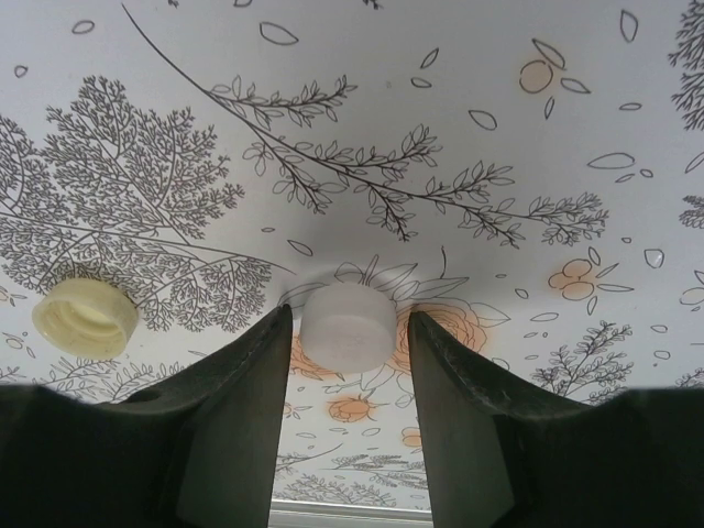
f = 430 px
**Question:** How far away does the white cap at <348, 330> sit from the point where this was shot (centimeters)? A rough figure will do.
**Answer:** From where the picture was taken, the white cap at <348, 330> is about 14cm away.

**Question:** What's the spatial distance between the spot at pixel <58, 250> and the spot at pixel <409, 262> (centimeters)? A rough figure will do.
**Answer:** The spot at pixel <58, 250> and the spot at pixel <409, 262> are 11cm apart.

**Question:** Say which is more distant from the camera: the spot at pixel <477, 496> or the spot at pixel <419, 194>.
**Answer:** Comparing the spot at pixel <477, 496> with the spot at pixel <419, 194>, the object at greater depth is the spot at pixel <419, 194>.

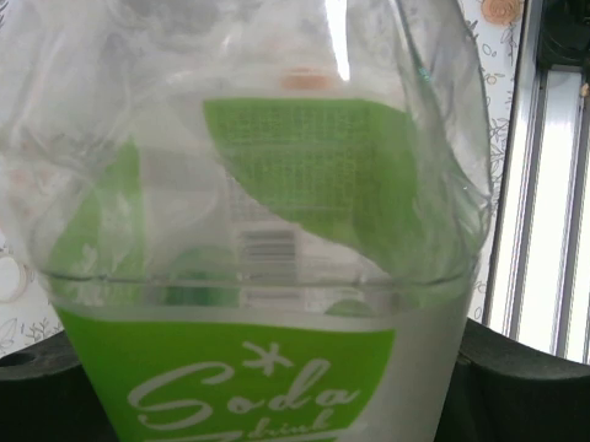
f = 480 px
**Question:** How far away does the spot at pixel <548, 217> sit from the point where this was shot (centimeters)? A rough figure will do.
**Answer:** From where the picture was taken, the spot at pixel <548, 217> is about 33cm away.

**Question:** What's the spatial distance between the spot at pixel <33, 311> and the spot at pixel <583, 34> (centimeters)? A rough figure will do.
**Answer:** The spot at pixel <33, 311> and the spot at pixel <583, 34> are 45cm apart.

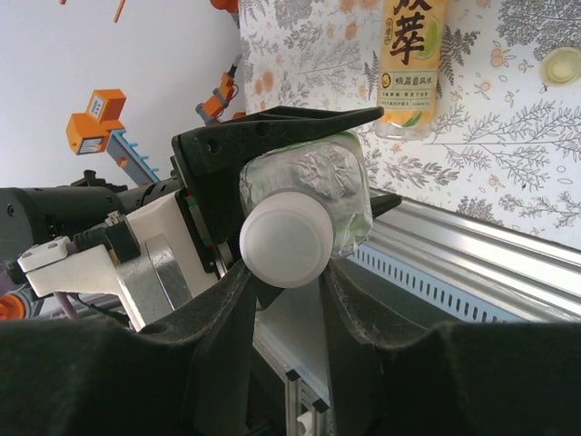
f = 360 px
**Question:** How far away does the white cap at <286, 241> sit from the point where this was shot (centimeters)? A rough figure will do.
**Answer:** From where the picture was taken, the white cap at <286, 241> is about 12cm away.

**Question:** What's the spatial distance between the white cap at <286, 241> and the spot at pixel <282, 13> (centimeters)? A rough figure will do.
**Answer:** The white cap at <286, 241> and the spot at pixel <282, 13> are 60cm apart.

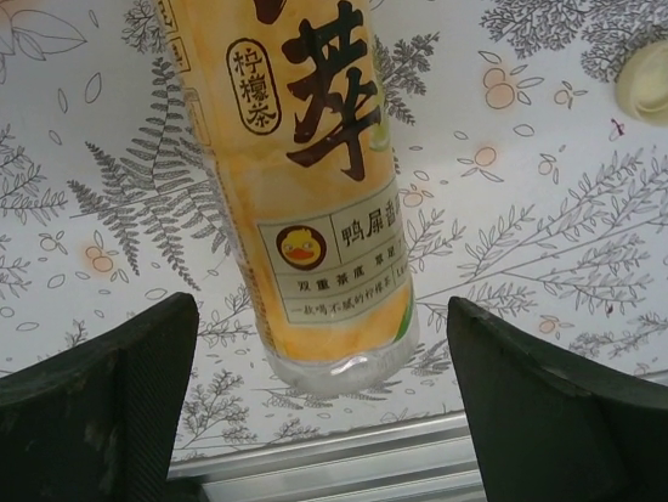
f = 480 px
**Question:** How far away does the spot at pixel <548, 185> sit from the point where this was shot (centimeters)? A rough figure will do.
**Answer:** From where the picture was taken, the spot at pixel <548, 185> is about 20cm away.

**Question:** What's the spatial distance between the pale yellow cap at <662, 79> and the amber bottle at <309, 159> (centimeters)? A rough figure will do.
**Answer:** The pale yellow cap at <662, 79> and the amber bottle at <309, 159> are 15cm apart.

